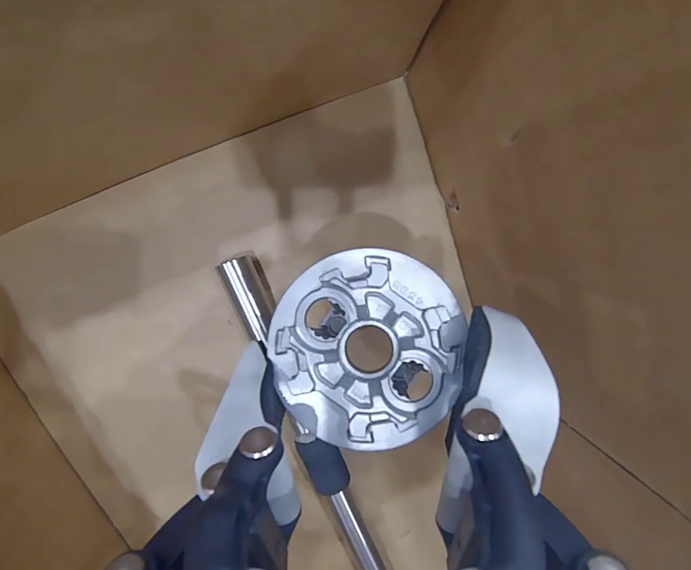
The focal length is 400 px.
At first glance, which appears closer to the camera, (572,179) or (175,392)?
(572,179)

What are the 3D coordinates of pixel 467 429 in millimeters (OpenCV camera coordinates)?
(26, 32, 81)

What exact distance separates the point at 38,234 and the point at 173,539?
162mm

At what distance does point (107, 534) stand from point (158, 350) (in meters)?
0.102

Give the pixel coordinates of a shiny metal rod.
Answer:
[360,537]

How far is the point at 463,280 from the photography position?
20.1 centimetres

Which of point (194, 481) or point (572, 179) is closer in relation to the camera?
point (572, 179)

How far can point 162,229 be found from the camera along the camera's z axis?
0.613ft

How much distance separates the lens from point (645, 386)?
0.295 ft

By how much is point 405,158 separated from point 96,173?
0.125 m

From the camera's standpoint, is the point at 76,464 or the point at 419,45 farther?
the point at 76,464

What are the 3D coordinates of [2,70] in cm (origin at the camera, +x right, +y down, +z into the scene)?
(-6.7, -4.2, 8.2)

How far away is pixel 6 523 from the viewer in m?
0.156

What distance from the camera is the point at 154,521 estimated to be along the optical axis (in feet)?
0.680

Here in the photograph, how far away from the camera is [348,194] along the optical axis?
0.190 meters

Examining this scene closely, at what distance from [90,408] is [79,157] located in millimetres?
122

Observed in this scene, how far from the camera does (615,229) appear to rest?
0.281ft

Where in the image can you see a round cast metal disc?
(369, 353)

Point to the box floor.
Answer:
(113,347)

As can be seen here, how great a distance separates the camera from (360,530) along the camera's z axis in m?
0.207
